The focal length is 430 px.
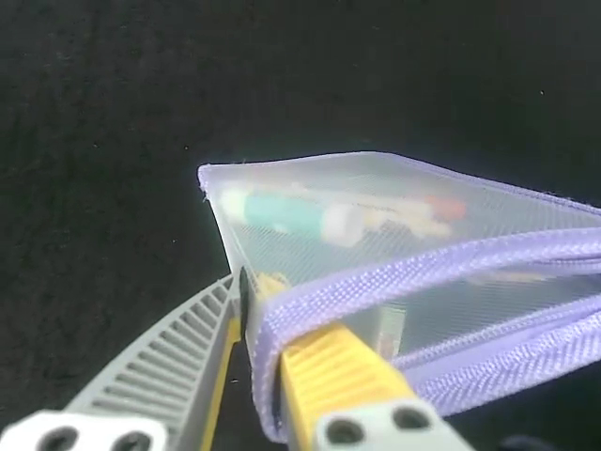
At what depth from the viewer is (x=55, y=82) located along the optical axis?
0.274 meters

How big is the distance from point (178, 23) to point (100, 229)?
14.5 cm

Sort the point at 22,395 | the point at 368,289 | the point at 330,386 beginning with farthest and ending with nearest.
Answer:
the point at 22,395, the point at 368,289, the point at 330,386

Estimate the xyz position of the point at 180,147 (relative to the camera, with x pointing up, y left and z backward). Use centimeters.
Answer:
(4.9, 7.3, -28.6)

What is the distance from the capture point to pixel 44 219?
0.893 feet

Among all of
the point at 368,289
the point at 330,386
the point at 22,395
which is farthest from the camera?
the point at 22,395

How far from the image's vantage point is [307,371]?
0.093m

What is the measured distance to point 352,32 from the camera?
0.304m

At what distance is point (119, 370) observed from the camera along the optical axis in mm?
88

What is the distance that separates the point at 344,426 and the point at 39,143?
0.897ft

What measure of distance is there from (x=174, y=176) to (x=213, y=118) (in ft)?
0.154

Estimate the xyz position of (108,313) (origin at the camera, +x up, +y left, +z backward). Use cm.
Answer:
(-6.0, 11.8, -27.8)

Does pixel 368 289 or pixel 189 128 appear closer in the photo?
pixel 368 289

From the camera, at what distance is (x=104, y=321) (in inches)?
10.92

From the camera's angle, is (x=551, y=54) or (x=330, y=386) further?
(x=551, y=54)

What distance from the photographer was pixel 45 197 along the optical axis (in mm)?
272

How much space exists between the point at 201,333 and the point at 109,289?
20.0cm

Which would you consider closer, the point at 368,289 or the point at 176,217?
the point at 368,289

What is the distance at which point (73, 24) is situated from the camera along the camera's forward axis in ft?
0.906

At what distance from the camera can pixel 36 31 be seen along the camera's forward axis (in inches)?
10.73

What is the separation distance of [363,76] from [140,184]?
0.172 meters

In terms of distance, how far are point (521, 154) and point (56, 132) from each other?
1.075ft

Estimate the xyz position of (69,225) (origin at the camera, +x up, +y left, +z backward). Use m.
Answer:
(-0.003, 0.142, -0.275)
